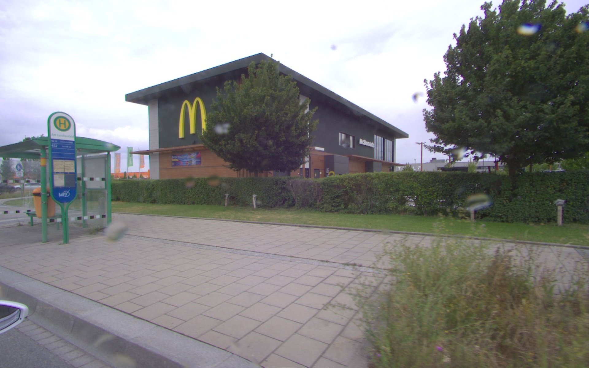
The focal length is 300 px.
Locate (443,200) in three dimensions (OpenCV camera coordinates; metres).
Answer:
(4.71, 0.32, 9.54)

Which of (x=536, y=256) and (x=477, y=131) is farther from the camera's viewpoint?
(x=477, y=131)

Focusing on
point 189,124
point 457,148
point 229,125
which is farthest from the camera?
point 189,124

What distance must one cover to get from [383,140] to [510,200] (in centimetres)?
4093

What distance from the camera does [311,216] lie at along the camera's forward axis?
400 inches

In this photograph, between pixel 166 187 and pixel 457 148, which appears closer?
pixel 457 148

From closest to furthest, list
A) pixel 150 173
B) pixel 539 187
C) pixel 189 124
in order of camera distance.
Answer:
pixel 539 187 < pixel 189 124 < pixel 150 173

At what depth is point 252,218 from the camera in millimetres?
10002

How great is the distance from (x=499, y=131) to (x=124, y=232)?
32.0ft

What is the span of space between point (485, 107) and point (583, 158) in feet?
10.1

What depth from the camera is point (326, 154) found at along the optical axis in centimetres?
3110

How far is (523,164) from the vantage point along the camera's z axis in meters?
7.95

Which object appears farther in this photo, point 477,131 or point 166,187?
point 166,187

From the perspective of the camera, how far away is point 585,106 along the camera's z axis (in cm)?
675

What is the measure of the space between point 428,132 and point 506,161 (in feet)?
7.39

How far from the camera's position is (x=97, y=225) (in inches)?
333

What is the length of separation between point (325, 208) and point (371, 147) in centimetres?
3239

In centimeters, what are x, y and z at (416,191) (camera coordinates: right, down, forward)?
(400, 5, 989)

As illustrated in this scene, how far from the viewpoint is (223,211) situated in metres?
12.2

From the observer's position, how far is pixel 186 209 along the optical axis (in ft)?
43.9

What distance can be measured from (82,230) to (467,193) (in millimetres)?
11487

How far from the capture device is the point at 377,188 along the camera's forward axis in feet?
35.6

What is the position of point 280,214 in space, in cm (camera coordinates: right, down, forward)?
(-51, 88, 1106)
